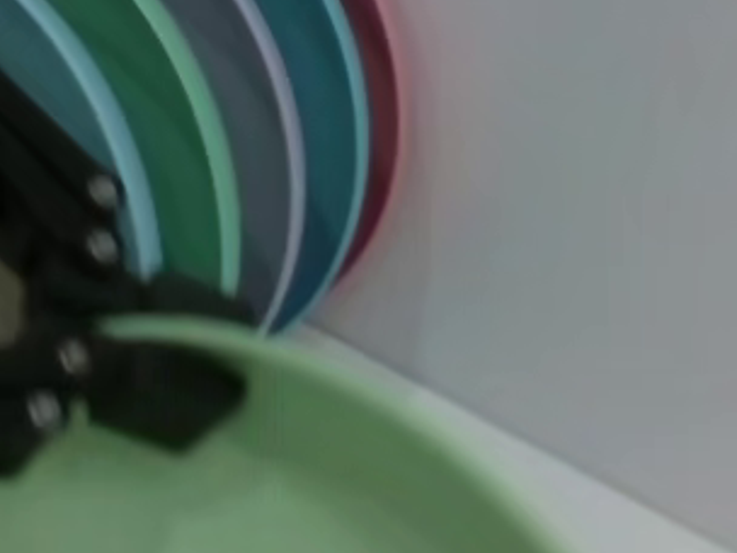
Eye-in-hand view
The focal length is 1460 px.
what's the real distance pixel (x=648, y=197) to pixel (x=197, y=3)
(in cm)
16.2 cm
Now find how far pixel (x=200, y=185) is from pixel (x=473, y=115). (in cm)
13.3 cm
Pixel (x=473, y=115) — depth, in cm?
51.0 cm
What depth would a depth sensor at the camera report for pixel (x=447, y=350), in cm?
56.3 cm
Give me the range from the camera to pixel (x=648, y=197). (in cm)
48.7 cm
